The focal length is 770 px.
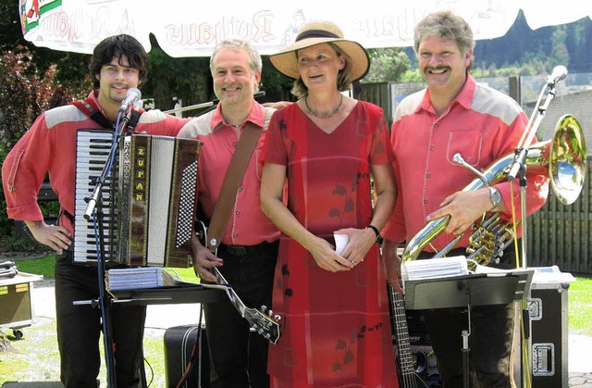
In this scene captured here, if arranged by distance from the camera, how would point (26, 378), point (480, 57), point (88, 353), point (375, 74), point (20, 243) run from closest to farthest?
1. point (88, 353)
2. point (26, 378)
3. point (480, 57)
4. point (20, 243)
5. point (375, 74)

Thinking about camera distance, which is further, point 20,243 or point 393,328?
point 20,243

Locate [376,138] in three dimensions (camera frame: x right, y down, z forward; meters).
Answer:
(0.40, -0.27, 3.81)

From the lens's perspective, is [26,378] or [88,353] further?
[26,378]

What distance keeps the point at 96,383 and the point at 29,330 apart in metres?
3.38

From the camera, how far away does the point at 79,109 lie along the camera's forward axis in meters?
4.10

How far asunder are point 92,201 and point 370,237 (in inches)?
50.9

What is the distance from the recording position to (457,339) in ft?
12.3

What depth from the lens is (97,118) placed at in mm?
4039

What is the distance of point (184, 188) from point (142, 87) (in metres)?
8.69

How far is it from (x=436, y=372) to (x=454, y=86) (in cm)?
199

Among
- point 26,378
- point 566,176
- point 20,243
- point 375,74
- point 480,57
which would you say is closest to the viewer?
point 566,176

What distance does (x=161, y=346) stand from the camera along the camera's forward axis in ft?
21.3

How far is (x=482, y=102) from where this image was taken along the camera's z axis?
369cm

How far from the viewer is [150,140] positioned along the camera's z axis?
380 cm

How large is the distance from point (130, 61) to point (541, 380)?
3.10 metres

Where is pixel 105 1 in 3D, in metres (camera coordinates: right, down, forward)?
(-1.40, -1.42, 5.69)

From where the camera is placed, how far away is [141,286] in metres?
3.37

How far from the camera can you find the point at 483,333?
11.7 feet

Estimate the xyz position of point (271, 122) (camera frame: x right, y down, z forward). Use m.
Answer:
(-0.12, -0.36, 3.87)

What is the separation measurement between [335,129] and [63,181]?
1.46 m

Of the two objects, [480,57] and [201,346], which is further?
[480,57]

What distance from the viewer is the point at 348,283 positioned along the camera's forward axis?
3789 millimetres
